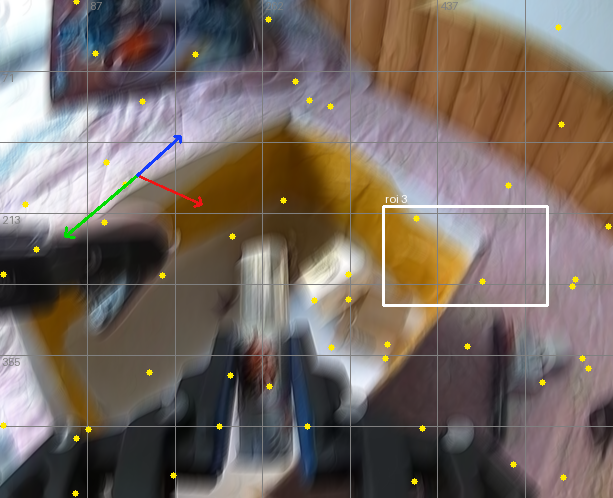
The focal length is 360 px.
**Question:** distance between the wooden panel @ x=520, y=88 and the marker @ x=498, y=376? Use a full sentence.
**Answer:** The distance from the wooden panel @ x=520, y=88 to the marker @ x=498, y=376 is 465 millimeters.

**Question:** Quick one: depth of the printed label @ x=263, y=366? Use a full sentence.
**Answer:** From the lens, the printed label @ x=263, y=366 is about 109 millimeters away.

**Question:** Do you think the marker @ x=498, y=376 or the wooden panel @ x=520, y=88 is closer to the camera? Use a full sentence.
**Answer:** Depth-wise, of the marker @ x=498, y=376 and the wooden panel @ x=520, y=88, the nearer is the marker.

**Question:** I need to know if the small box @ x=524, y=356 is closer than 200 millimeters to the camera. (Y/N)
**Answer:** N

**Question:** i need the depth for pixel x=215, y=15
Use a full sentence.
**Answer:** The photo places pixel x=215, y=15 at a depth of 591 millimeters.

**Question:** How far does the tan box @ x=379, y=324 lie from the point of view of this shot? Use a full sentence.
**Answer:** The tan box @ x=379, y=324 has a depth from the camera of 279 millimeters.

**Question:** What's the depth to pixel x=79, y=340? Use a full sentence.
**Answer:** The distance from the camera to pixel x=79, y=340 is 272 millimeters.

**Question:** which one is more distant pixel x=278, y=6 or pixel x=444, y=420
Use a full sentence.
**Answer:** Seen from the camera, of pixel x=278, y=6 and pixel x=444, y=420 the further one is pixel x=278, y=6.

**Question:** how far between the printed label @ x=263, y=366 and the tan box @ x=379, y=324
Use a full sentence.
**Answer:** Between the printed label @ x=263, y=366 and the tan box @ x=379, y=324, the distance is 186 millimeters.

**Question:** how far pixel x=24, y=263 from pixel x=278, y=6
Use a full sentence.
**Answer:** From pixel x=24, y=263 to pixel x=278, y=6 it is 764 millimeters.

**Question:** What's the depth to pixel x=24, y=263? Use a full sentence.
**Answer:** Looking through the camera, pixel x=24, y=263 is about 70 millimeters away.

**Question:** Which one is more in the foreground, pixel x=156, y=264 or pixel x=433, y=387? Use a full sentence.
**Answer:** Comparing how far pixel x=156, y=264 and pixel x=433, y=387 are from the camera, the nearer is pixel x=156, y=264.

